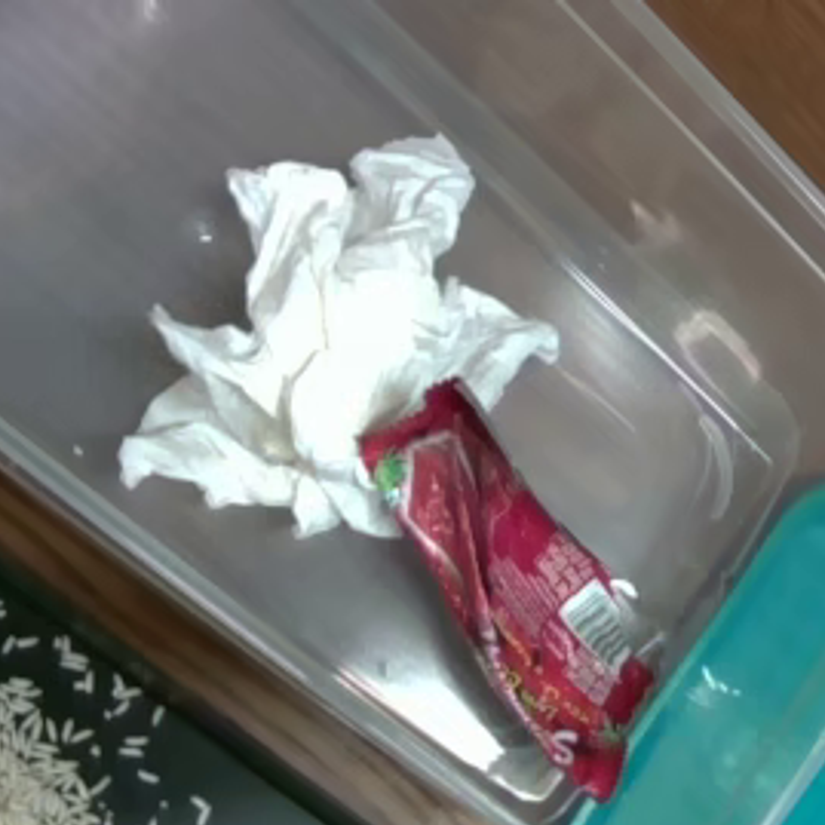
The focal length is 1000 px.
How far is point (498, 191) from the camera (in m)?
0.346
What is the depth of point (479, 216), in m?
0.344
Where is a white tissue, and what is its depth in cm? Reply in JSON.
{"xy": [363, 332], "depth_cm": 27.5}
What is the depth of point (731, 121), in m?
0.268
